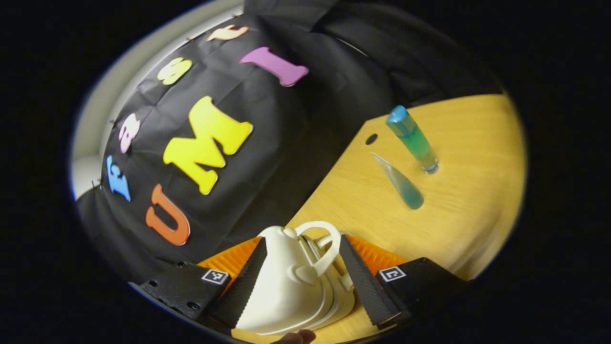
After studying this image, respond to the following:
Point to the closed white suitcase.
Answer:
(291, 286)

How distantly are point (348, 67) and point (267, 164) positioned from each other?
25.48 inches

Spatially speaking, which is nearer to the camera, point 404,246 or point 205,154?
point 404,246

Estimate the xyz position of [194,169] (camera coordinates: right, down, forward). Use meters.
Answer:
(-0.445, -0.026, 0.488)

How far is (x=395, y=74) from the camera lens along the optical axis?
51.2 centimetres

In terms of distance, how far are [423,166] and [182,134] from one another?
788mm

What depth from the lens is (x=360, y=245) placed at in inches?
4.57

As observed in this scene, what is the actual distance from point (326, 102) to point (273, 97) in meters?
0.218

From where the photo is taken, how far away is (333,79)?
565 mm

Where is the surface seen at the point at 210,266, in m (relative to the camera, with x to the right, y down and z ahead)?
(-0.068, 0.072, 0.072)

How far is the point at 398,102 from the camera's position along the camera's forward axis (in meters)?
0.631

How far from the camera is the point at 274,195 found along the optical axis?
1.928 ft

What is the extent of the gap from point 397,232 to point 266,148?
0.503 meters

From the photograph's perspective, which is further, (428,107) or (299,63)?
(299,63)

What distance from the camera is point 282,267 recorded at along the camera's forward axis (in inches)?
5.95

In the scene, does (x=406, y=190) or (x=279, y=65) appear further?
(x=279, y=65)

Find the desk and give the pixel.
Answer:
(468, 191)

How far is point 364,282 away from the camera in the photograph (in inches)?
2.68

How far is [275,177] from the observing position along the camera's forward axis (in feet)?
1.888
